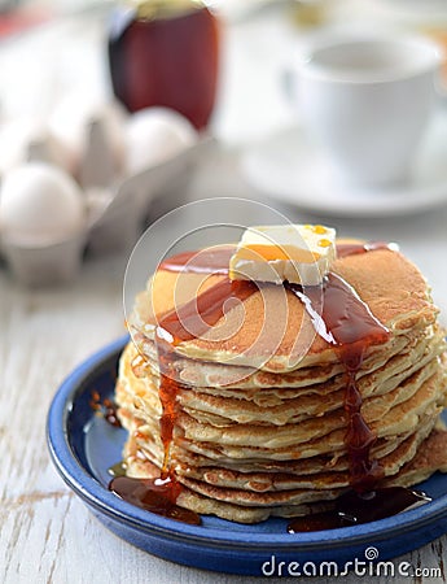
[request] Along the viewing direction, how far away is the top pancake @ (285,317) in inches? Round it.
[reply] 22
[request] Is the white coffee cup @ (368,103) nearer to the point the photo was taken from than the pat of butter @ (284,255)? True or false?
[reply] false
[request] distance from camera to pixel (402,208) in inches? Round it.
[reply] 33
[request] Depth to pixel (441,262), please. [inches] Round it.
[reply] 32
[request] Kindly provide the distance between the pat of butter @ (284,255) and the top pancake @ (285,317). [inches] Round it.
[reply] 1
[request] does pixel (331,209) sit closer to the lens than pixel (245,369) does
True or false?
[reply] false
